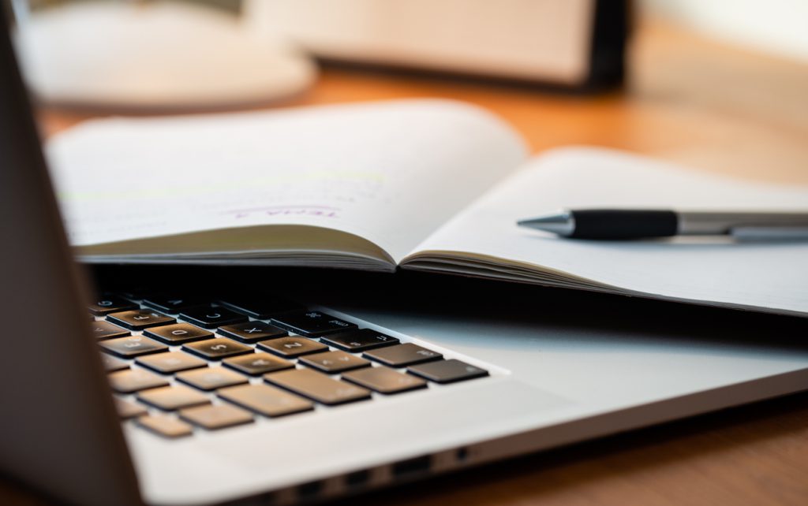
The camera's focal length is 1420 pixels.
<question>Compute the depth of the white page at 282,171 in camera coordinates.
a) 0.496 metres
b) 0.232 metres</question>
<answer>a</answer>
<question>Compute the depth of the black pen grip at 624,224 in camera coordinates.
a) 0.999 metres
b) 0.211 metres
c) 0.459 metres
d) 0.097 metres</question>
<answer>c</answer>
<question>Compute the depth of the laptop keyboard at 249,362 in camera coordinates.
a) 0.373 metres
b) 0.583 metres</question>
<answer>a</answer>
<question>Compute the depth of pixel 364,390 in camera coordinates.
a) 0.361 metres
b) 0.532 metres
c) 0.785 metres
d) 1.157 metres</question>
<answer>a</answer>
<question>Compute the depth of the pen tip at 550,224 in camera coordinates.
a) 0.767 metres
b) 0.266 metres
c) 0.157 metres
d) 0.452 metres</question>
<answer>d</answer>
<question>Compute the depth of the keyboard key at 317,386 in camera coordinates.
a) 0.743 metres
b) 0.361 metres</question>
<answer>b</answer>
